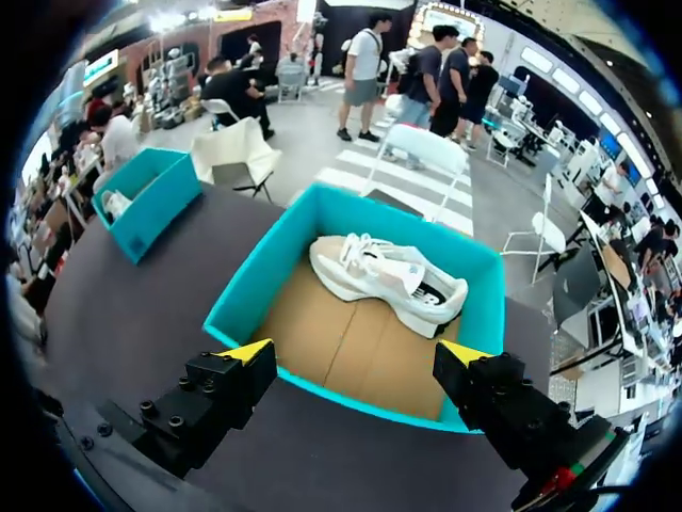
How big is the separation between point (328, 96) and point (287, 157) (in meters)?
2.771

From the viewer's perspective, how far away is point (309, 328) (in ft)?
1.223

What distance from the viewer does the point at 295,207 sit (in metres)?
0.347

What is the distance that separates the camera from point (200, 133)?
2.370m

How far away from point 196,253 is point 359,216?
383mm

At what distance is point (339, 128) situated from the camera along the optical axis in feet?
7.861

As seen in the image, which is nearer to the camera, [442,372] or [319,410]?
[442,372]

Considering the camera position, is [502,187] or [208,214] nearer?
[208,214]

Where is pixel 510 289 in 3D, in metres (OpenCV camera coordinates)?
(1.217, 0.214, 1.459)

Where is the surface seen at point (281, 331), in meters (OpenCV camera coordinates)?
(-0.129, 0.119, 0.362)

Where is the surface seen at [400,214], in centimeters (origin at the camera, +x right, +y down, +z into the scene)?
(7.4, -8.0, 36.8)

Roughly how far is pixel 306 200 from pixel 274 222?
172mm

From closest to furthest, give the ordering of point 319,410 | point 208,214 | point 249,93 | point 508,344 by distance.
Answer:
point 319,410
point 508,344
point 208,214
point 249,93

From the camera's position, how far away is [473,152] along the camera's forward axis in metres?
2.928

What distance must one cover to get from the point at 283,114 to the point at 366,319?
363.7cm

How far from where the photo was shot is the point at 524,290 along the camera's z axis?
4.814ft

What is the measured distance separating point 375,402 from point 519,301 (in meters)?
1.660

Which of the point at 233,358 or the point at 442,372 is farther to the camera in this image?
the point at 442,372

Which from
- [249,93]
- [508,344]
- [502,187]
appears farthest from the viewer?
[502,187]

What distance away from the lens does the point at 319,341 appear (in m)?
0.361

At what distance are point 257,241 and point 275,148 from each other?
7.197 feet

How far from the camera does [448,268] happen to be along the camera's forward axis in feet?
1.383

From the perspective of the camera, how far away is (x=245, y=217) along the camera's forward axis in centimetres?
50.4
